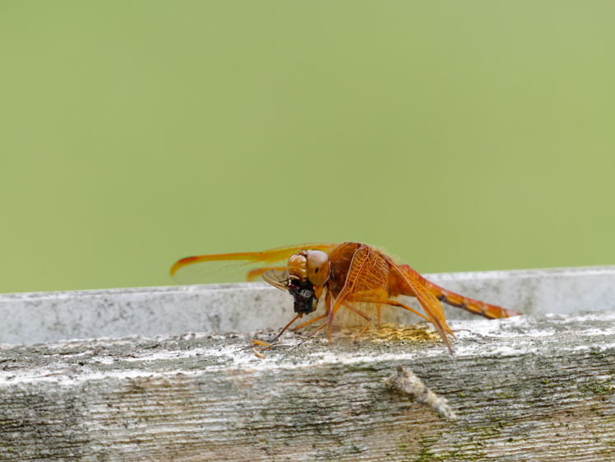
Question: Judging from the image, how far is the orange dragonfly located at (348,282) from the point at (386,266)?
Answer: 0.8 centimeters

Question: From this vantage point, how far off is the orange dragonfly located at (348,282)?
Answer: 11.7 centimeters

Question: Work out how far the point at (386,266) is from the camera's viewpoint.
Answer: 12.2 centimeters

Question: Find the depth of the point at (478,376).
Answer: 10.2 centimeters

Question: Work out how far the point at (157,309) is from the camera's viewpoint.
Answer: 14.5 centimeters

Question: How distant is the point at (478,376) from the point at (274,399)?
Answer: 2.7 centimeters

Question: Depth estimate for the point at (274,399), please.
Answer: 10.0 centimeters

